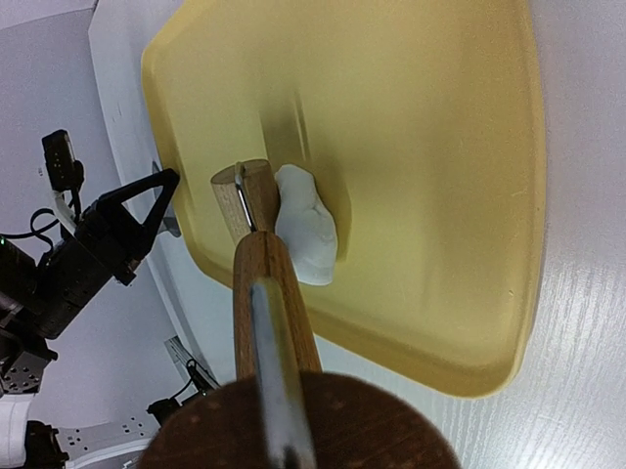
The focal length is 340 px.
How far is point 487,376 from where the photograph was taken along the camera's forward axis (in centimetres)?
12.1

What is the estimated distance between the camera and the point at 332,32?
4.34 inches

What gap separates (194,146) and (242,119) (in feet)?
0.243

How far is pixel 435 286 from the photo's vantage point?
125mm

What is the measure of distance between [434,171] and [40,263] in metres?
0.323

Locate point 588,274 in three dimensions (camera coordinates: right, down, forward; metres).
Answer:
(0.087, 0.012, 0.078)

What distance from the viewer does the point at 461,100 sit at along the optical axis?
89 millimetres

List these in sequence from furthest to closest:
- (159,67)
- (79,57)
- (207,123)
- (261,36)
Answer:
(79,57) > (159,67) > (207,123) > (261,36)

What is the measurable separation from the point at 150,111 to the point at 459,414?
31.3cm

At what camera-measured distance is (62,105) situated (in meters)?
0.485

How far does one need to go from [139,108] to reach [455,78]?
30.8 cm

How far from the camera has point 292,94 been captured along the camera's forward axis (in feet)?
0.458

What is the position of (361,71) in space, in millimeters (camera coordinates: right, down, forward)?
(20, -58, 110)

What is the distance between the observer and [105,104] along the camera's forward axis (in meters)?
0.397

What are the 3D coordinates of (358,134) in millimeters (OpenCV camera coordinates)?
(20, -38, 123)

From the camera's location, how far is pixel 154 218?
292 millimetres

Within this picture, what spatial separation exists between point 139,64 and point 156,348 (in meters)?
0.651

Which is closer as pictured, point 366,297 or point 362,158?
point 362,158

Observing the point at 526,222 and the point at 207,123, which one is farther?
the point at 207,123

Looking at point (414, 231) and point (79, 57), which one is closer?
point (414, 231)

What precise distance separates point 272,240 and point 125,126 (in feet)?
1.099

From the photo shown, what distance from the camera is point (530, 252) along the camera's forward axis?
0.091 m

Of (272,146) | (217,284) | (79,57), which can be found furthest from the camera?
(79,57)
